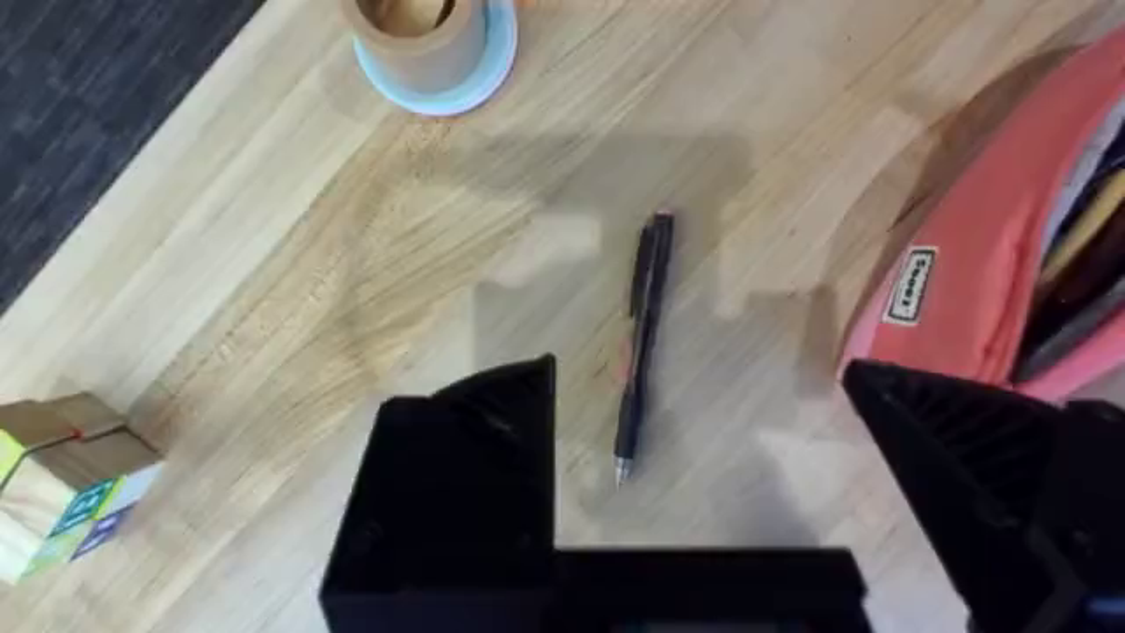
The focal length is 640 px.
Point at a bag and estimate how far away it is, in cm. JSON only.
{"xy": [985, 283], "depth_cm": 25.7}
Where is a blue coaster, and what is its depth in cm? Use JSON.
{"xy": [461, 95], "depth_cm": 31.8}
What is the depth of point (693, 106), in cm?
32.5
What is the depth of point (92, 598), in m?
0.366
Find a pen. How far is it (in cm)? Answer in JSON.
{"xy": [642, 349], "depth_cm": 33.0}
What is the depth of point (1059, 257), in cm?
29.1
